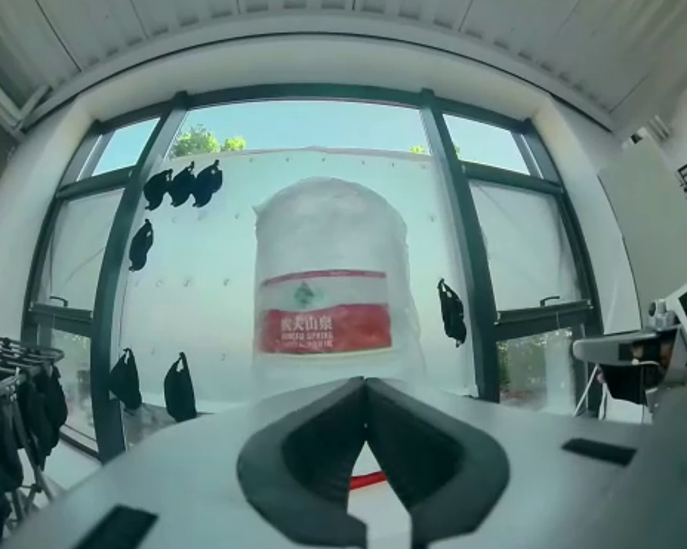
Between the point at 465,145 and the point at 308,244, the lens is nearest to the point at 308,244.
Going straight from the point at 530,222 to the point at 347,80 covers 147 cm.
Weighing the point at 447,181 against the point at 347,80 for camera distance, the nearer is the point at 447,181.
